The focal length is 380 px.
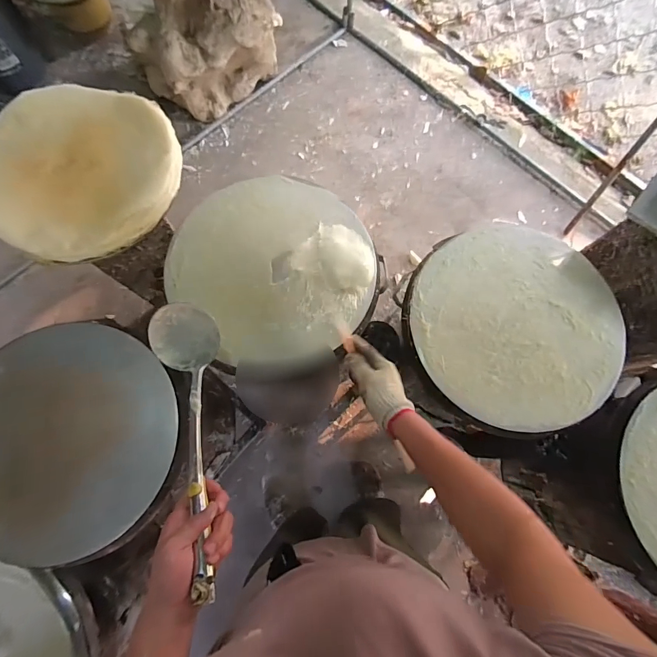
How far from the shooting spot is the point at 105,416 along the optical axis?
0.707 m

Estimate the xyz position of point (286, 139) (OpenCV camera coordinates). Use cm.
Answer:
(-20.0, -89.1, 181.2)

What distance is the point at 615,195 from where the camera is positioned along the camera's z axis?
1729 millimetres

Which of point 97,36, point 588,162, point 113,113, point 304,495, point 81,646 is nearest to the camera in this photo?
point 81,646

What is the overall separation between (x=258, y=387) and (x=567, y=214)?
1.550 meters

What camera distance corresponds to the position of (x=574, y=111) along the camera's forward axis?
2040mm

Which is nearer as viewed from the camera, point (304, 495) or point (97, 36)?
point (304, 495)

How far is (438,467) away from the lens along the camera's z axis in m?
0.493

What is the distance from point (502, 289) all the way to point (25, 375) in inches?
35.18

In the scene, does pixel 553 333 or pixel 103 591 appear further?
pixel 103 591

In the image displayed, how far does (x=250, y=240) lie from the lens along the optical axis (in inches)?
28.72

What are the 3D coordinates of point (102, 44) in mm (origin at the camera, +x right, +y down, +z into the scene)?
(-1205, -1515, 2050)

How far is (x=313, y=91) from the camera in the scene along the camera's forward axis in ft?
6.291

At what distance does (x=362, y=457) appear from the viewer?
142.3 cm

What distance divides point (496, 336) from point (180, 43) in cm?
172.9

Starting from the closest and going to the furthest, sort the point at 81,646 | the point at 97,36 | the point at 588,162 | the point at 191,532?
the point at 191,532
the point at 81,646
the point at 588,162
the point at 97,36

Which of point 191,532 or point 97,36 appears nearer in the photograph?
point 191,532

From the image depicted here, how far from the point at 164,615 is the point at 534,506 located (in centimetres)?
89.6

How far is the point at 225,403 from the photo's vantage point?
109.4 cm

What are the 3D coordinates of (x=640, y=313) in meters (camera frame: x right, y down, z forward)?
(0.701, -0.033, 0.863)

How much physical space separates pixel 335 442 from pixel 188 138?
1540mm

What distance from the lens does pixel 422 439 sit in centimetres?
51.7

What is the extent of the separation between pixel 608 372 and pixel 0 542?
1.082m
